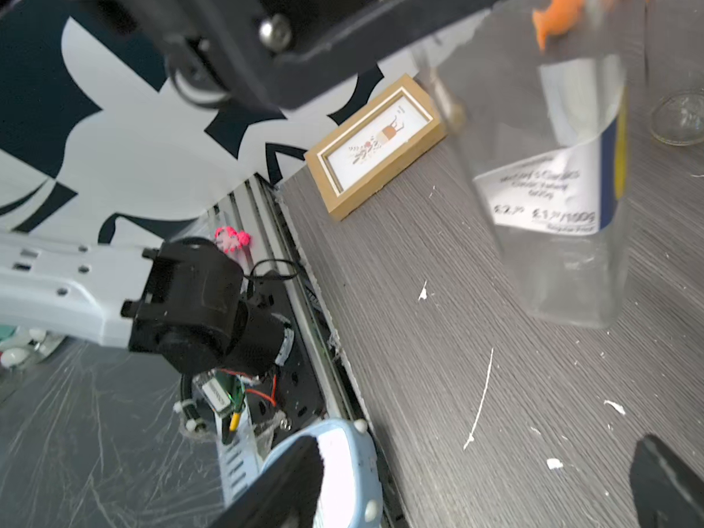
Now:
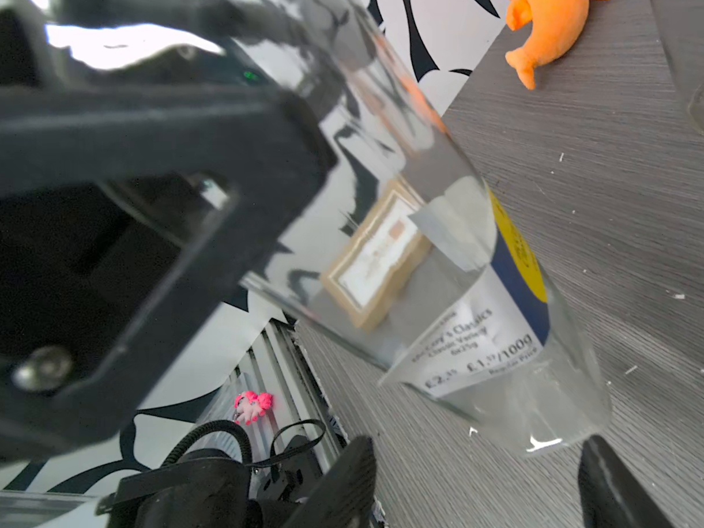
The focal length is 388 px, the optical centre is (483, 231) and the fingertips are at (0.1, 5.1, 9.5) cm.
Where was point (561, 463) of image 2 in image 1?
[484, 327]
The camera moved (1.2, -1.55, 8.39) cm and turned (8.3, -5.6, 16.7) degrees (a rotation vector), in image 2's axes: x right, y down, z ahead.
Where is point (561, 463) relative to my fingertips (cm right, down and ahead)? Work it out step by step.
Match in image 1: (484, 327)
Lens distortion: small, but non-square pixels can throw off triangulation
Estimated depth ≈ 25.2 cm
Right of the camera ≈ 5.1 cm
Down from the camera ≈ 14.1 cm
From the fingertips = (right, down, depth) - fingertips = (5.1, 14.1, 25.2) - (0.1, 5.1, 9.5) = (5.0, 9.0, 15.7) cm
Between the fingers? no
